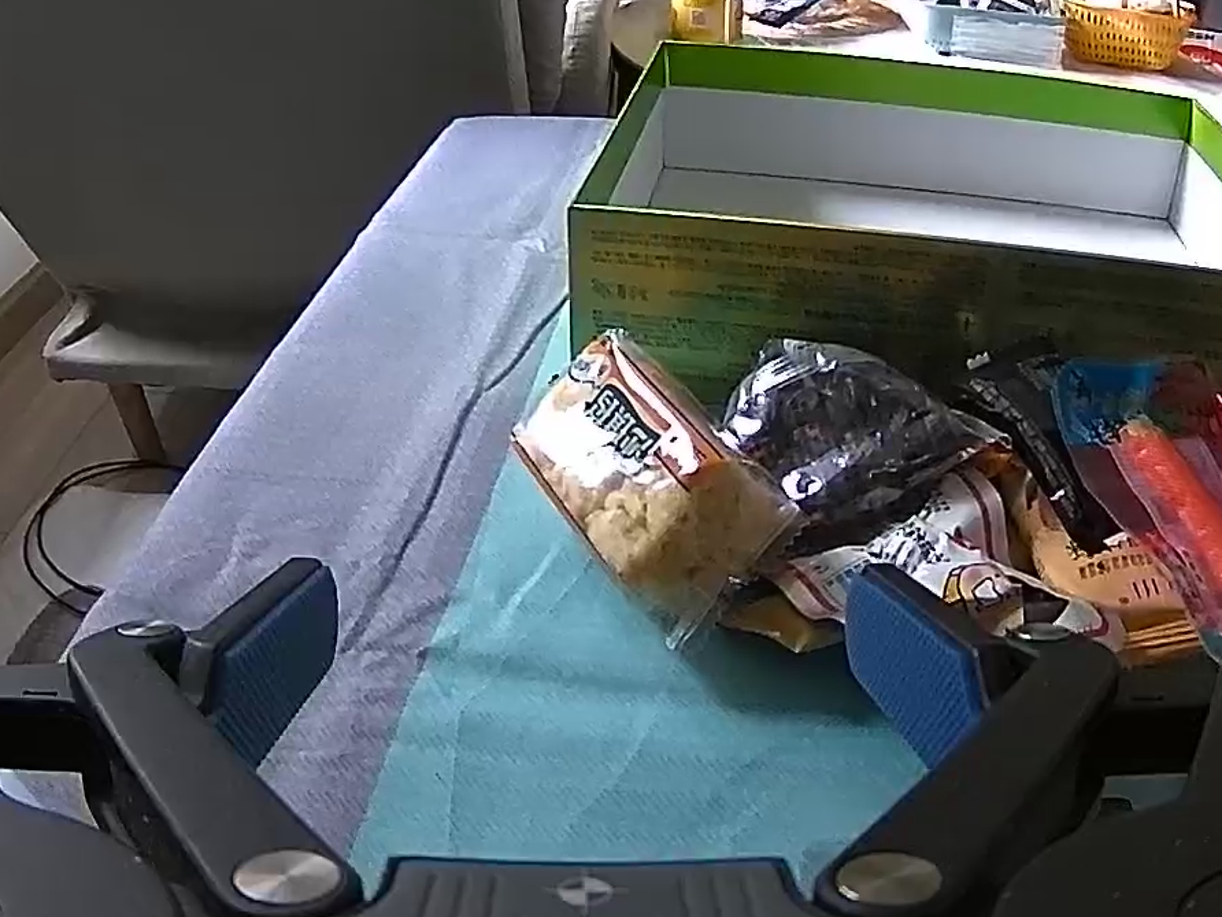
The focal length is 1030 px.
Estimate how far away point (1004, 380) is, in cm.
27.2
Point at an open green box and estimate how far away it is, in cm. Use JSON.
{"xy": [929, 299], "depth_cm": 30.7}
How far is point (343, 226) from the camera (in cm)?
90.2
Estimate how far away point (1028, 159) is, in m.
0.474
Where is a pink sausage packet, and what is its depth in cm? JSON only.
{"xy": [1203, 505], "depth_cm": 22.4}
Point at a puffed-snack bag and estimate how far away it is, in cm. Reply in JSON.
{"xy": [655, 477], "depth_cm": 24.7}
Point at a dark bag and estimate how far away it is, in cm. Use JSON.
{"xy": [847, 436], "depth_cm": 27.1}
